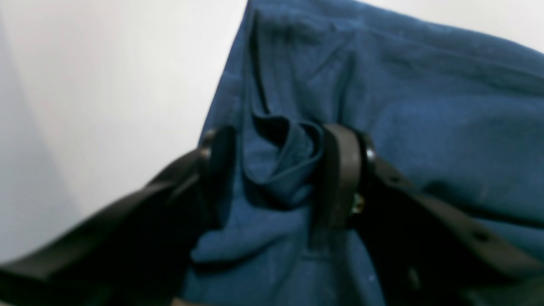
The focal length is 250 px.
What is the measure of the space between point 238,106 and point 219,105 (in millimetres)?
10

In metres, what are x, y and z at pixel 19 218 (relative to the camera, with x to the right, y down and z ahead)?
(-0.118, 0.031, 0.116)

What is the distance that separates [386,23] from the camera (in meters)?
0.125

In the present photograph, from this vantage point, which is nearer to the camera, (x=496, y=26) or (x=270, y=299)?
(x=270, y=299)

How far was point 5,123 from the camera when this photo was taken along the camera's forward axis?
12.1 centimetres

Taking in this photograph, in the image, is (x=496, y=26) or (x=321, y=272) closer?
(x=321, y=272)

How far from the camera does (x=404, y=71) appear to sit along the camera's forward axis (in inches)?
4.84

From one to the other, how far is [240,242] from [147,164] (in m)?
0.060

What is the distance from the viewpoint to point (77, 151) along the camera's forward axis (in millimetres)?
121

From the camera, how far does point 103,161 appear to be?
120mm

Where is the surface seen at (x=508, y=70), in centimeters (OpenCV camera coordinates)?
(12.2, -4.3, 12.2)

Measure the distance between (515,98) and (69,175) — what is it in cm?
22.6

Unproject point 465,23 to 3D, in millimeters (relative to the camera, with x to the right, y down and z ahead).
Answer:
(115, -77, 142)

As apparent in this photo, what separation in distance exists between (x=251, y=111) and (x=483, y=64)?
12.2 centimetres

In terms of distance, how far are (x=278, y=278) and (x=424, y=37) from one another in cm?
13.6

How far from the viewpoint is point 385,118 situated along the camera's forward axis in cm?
11.9

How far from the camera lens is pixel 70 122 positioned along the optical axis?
0.122 m

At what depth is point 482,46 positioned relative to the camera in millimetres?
122

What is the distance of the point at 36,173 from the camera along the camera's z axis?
11.9cm

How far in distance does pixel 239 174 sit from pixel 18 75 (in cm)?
12.3
